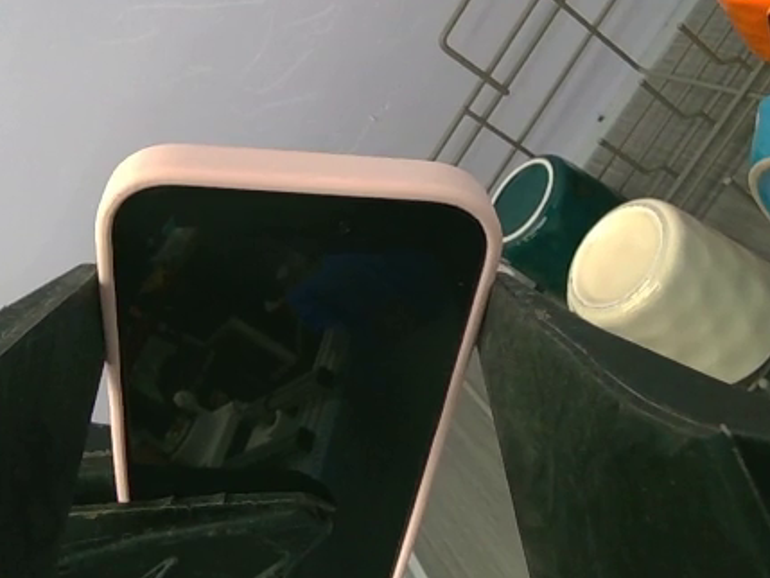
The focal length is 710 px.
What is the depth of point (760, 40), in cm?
44.9
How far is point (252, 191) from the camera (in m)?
0.131
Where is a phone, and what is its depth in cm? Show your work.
Position in the image: (293, 298)
Edge pixels: (109, 376), (454, 399)
Apparent size = sqrt((454 - 109)^2 + (399 - 376)^2) = 346 px
Physical size: about 7.7 cm
Distance from the camera = focal length * physical size / apparent size = 710 * 7.7 / 346 = 15.8 cm
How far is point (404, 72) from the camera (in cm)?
61.9
